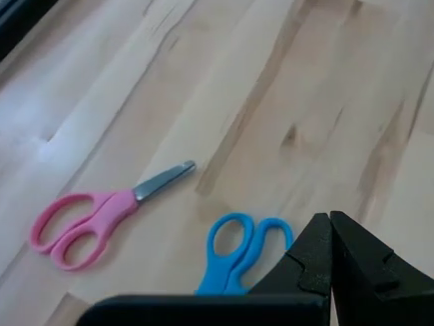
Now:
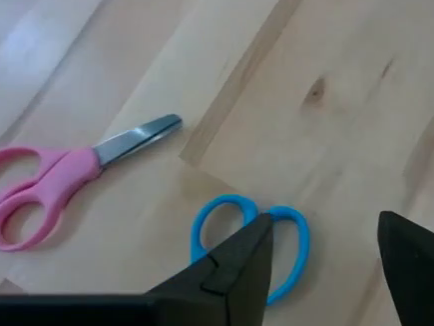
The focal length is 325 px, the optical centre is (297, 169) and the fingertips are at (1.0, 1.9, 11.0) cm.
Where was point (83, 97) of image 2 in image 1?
[122, 154]
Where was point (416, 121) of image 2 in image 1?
[363, 149]
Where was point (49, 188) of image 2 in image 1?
[100, 220]
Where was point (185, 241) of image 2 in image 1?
[202, 251]
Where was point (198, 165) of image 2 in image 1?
[208, 195]
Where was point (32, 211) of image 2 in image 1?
[86, 240]
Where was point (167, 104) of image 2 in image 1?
[184, 153]
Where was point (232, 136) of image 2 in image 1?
[233, 172]
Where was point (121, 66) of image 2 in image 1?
[149, 130]
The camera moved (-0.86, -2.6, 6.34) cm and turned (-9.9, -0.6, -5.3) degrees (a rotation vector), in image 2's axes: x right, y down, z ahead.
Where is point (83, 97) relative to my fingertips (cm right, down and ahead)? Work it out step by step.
In image 1: (122, 154)
Lens distortion: small
With the camera's turn undone = (122, 154) rotated by (9.9, 0.6, 5.3) degrees = (126, 80)
Shift in x = 126 - 83 = 43 px
Pixels from centre = 126 - 297 = -171 px
Depth = (focal length * move right - pixels from centre * move ahead) / shift = (325 * (-0.86) - (-171) * 6.34) / 43 = (-279.5 - (-1084.14)) / 43 = 804.64 / 43 = 18.7 cm
Right of the camera: about -12.5 cm
Down from the camera: about -4.2 cm
Offset = (right, down, depth) - fingertips = (-12.5, -4.2, 18.7) - (1.0, 1.9, 11.0) = (-13.5, -6.1, 7.7) cm
If I closed now, would that point be between the fingertips? no
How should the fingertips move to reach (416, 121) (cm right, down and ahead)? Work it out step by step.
In image 1: (363, 149)
Lens distortion: small
With the camera's turn undone = (363, 149) rotated by (9.9, 0.6, 5.3) degrees = (372, 98)
Shift in x = 372 - 416 = -44 px
Pixels from centre = 372 - 297 = 75 px
Depth = (focal length * move right - pixels from centre * move ahead) / shift = (325 * (-0.86) - 75 * 6.34) / (-44) = (-279.5 - 475.5) / (-44) = -755 / (-44) = 17.2 cm
Right of the camera = (x - centre x) * depth / focal length = (416 - 297) * 17.2 / 325 = 6.3 cm
Down from the camera = (y - centre y) * depth / focal length = (121 - 169) * 17.2 / 325 = -2.5 cm
Offset = (right, down, depth) - fingertips = (6.3, -2.5, 17.2) - (1.0, 1.9, 11.0) = (5.3, -4.4, 6.2) cm
If I closed now, would that point be between the fingertips? no
